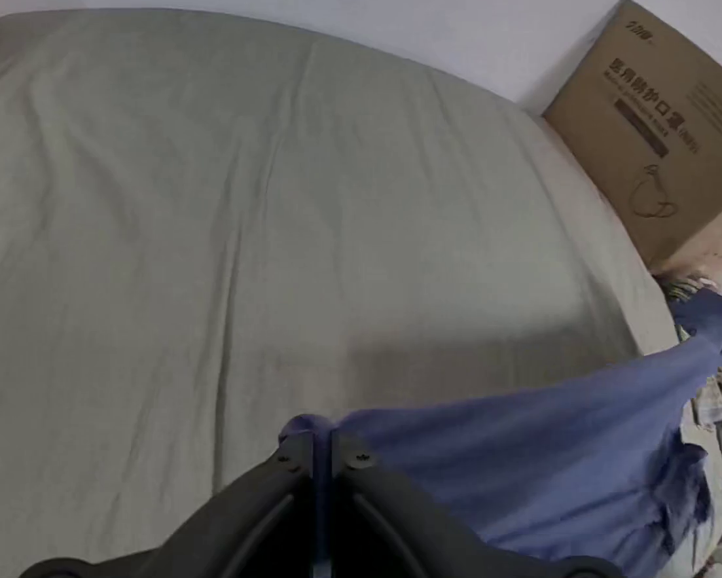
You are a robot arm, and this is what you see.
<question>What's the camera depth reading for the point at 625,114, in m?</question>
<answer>0.764m</answer>
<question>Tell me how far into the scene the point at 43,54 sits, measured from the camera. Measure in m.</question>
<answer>0.349m</answer>
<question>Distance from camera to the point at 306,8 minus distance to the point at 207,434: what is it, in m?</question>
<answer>0.428m</answer>
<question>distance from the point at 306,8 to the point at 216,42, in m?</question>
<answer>0.261m</answer>
